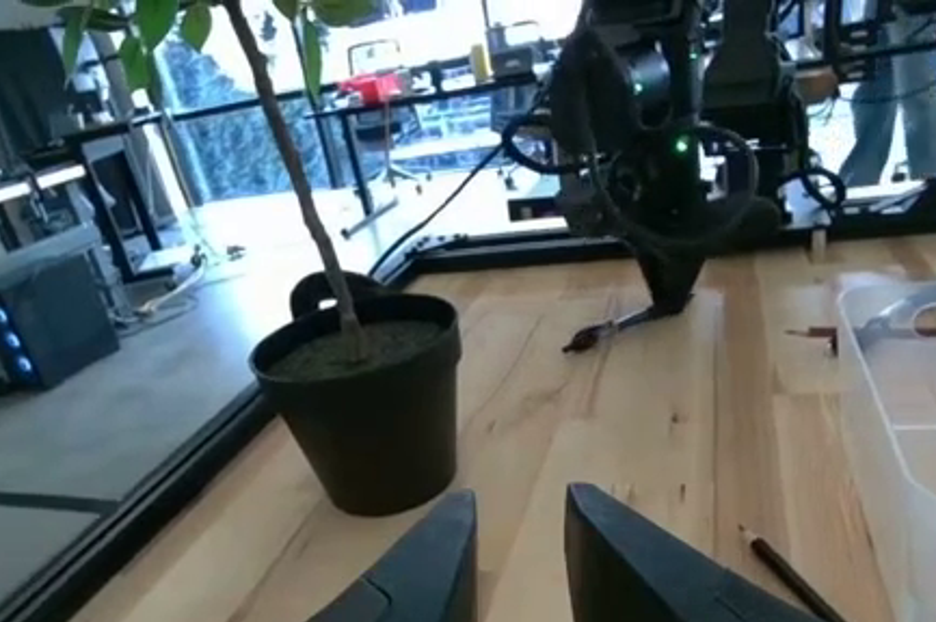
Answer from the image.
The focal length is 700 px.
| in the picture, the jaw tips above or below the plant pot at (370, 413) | Below. |
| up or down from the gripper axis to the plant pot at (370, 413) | Down. |
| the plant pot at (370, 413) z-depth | 14.3 in. |
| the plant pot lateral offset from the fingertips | Left by 2.1 in. |
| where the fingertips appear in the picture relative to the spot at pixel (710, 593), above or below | Above. |
